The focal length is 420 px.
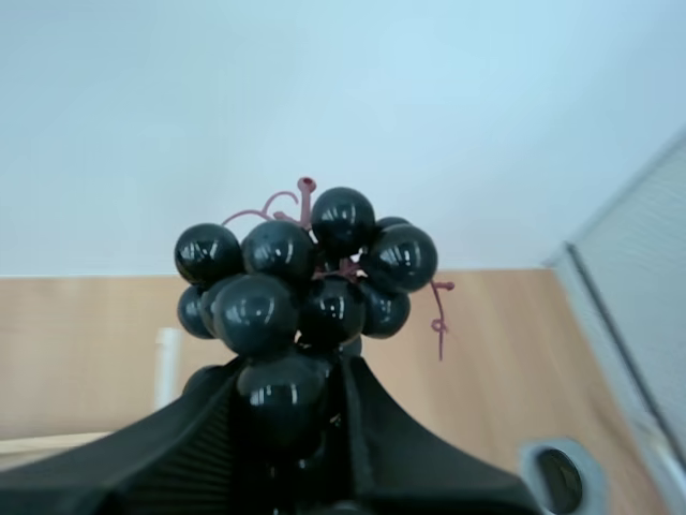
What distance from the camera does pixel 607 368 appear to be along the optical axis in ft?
1.403

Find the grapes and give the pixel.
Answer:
(300, 278)

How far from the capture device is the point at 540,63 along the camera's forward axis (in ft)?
0.881

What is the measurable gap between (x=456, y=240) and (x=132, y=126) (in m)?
0.307

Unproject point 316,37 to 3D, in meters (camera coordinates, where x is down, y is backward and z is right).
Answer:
(-0.126, -0.232, -0.016)

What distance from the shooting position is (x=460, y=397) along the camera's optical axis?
39.1 cm

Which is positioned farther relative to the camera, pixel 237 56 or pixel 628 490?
pixel 628 490

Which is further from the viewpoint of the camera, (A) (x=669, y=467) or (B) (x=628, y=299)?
(B) (x=628, y=299)

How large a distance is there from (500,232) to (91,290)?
1.321 ft

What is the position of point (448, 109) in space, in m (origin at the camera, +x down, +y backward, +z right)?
(-0.106, -0.288, 0.072)

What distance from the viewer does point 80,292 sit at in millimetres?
382

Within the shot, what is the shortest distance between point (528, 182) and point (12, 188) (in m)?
0.407

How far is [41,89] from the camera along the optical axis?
23.4 cm

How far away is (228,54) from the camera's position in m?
0.233

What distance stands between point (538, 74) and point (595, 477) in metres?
0.346

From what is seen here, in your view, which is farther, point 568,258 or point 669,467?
point 568,258

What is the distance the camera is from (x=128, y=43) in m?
0.219

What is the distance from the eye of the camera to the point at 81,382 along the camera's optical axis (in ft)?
1.115
